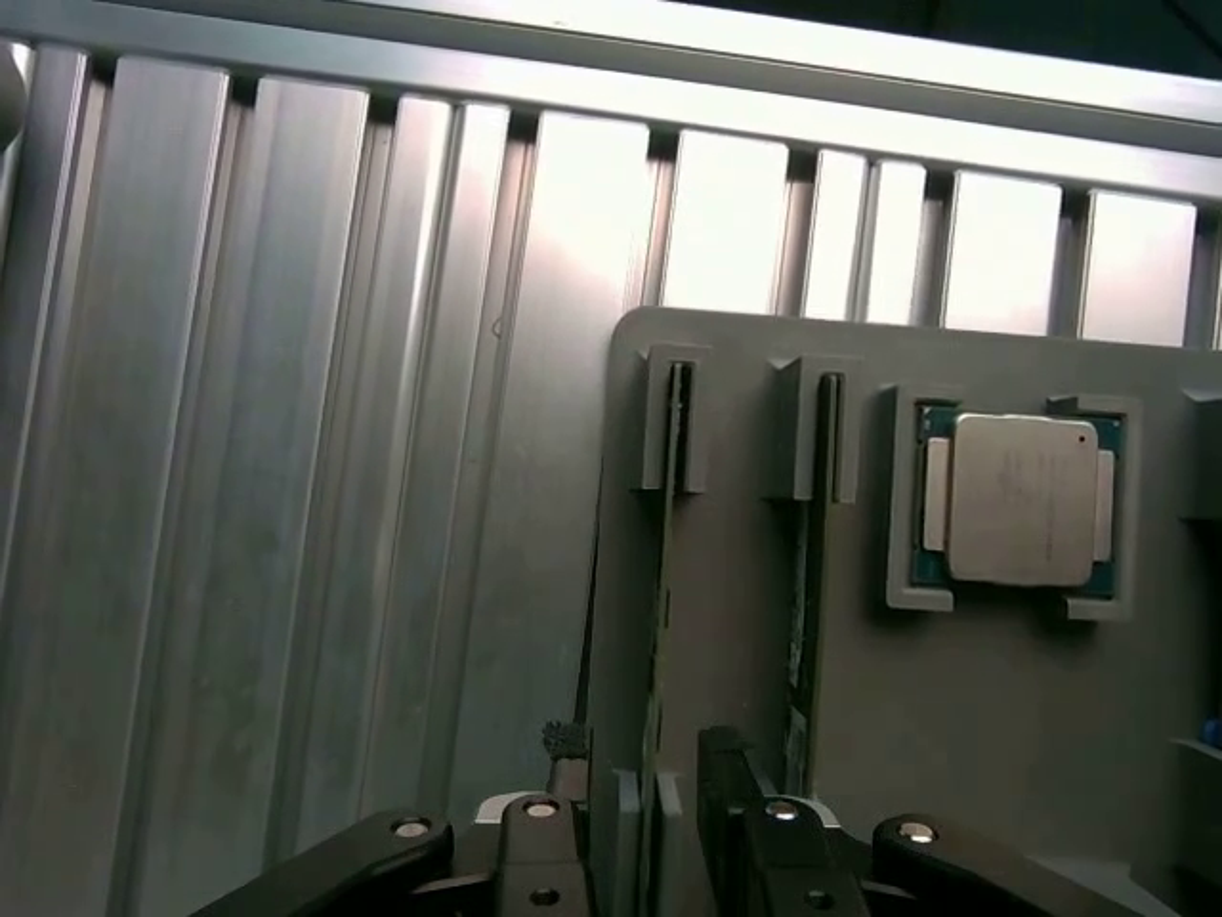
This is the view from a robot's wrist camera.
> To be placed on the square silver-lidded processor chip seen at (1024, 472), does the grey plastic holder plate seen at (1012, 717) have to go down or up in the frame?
up
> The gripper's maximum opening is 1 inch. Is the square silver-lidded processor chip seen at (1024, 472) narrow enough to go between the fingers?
no
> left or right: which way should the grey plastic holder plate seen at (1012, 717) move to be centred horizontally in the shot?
left
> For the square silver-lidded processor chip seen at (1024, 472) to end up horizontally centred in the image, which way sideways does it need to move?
left
